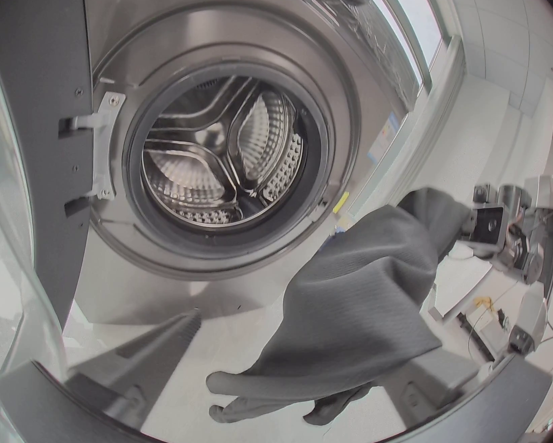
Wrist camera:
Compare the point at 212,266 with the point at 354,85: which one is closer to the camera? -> The point at 354,85.
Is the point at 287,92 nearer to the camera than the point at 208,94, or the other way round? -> The point at 287,92.
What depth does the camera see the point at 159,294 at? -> About 30.7 cm.
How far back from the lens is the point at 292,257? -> About 44.5 cm.
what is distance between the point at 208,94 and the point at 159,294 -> About 48.5 cm.
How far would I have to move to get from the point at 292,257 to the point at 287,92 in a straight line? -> About 36.0 cm.
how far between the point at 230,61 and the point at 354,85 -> About 19.2 cm.
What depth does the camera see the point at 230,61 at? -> About 14.2 cm.
